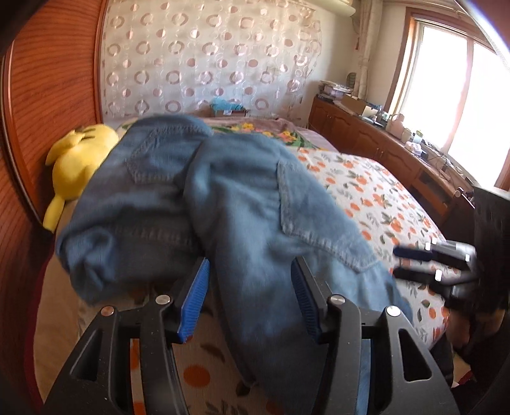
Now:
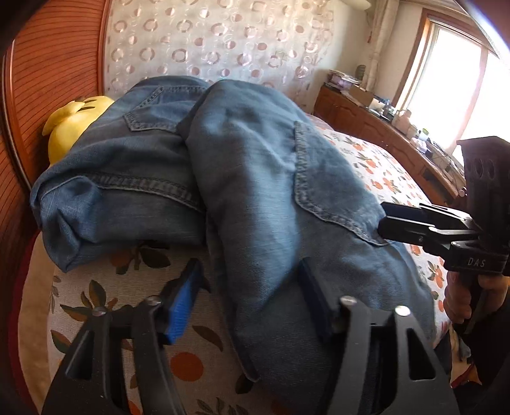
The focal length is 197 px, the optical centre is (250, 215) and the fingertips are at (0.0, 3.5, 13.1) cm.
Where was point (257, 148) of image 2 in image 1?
[243, 195]
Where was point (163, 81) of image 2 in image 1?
[159, 121]
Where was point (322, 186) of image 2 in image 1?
[306, 216]
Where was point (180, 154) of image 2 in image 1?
[179, 206]
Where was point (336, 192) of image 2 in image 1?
[319, 221]
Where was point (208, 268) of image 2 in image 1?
[209, 297]
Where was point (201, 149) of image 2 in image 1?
[195, 204]
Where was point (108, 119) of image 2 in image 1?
[112, 166]
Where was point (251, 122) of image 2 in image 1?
[236, 172]
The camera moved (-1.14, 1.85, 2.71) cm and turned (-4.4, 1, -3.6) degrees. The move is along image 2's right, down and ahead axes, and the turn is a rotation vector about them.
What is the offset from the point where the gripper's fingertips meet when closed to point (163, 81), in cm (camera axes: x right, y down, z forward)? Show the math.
Same point in image 1: (159, 121)
Lens distortion: too large to triangulate
Depth by eye ≈ 21.0 cm
Right of the camera ≈ -12.3 cm
Down from the camera ≈ -18.8 cm
From the fingertips = (right, down, depth) − fingertips = (-12.3, -18.8, 21.0) − (0.0, 3.5, 13.1) = (-12.3, -22.3, 7.9) cm
If I closed now, would that point be between the fingertips? no
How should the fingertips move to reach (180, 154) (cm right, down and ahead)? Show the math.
Same point in image 1: (179, 206)
Lens distortion: too large to triangulate
Depth by eye ≈ 12.0 cm
Right of the camera ≈ -4.6 cm
Down from the camera ≈ -4.0 cm
From the fingertips = (right, down, depth) − fingertips = (-4.6, -4.0, 12.0) − (0.0, 3.5, 13.1) = (-4.6, -7.5, -1.1) cm
If I closed now, would that point be between the fingertips? no
